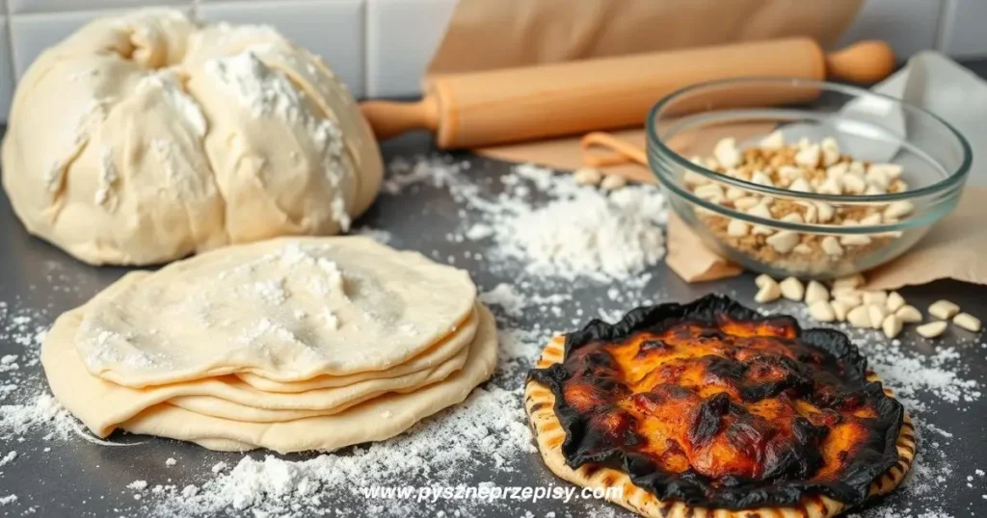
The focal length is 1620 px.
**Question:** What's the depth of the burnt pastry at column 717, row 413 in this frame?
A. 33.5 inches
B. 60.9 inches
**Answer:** A

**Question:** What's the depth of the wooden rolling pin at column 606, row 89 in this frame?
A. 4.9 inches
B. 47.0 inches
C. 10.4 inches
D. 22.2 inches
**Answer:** B

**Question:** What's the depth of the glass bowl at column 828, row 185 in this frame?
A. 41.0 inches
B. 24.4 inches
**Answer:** A

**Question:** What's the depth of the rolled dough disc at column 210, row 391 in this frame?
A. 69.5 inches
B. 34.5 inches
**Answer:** B

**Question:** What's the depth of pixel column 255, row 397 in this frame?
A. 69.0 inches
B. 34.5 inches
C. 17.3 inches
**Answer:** B

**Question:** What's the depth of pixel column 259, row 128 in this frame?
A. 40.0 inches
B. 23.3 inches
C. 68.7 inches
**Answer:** A

